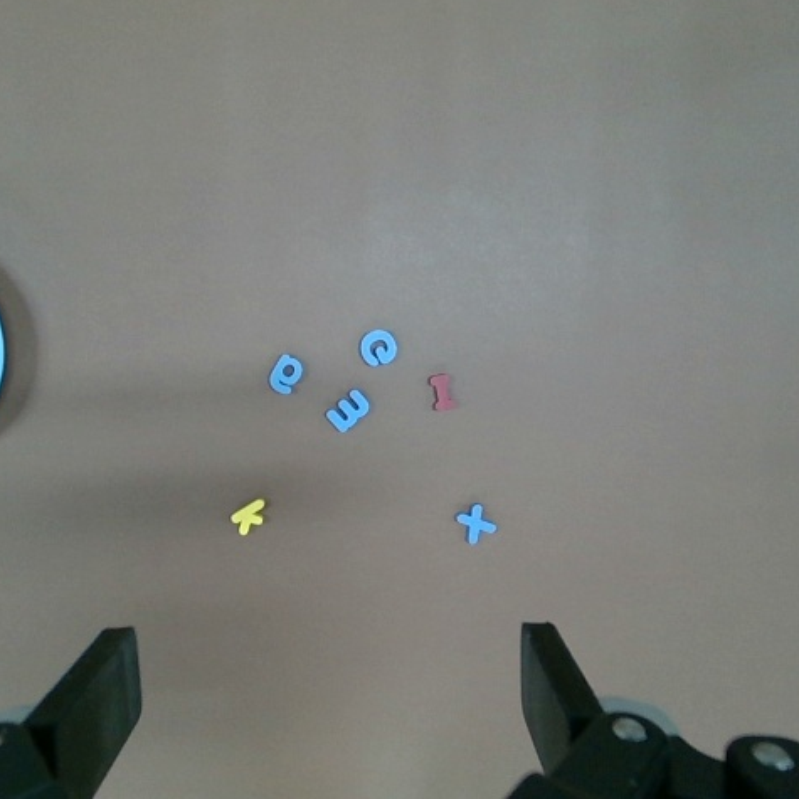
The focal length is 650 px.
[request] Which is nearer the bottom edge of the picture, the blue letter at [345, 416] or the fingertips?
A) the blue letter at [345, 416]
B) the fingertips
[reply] B) the fingertips
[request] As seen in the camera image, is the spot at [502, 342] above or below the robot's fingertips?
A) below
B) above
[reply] B) above
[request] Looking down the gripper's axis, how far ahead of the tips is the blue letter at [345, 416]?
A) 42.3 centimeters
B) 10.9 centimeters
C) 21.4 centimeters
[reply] A) 42.3 centimeters
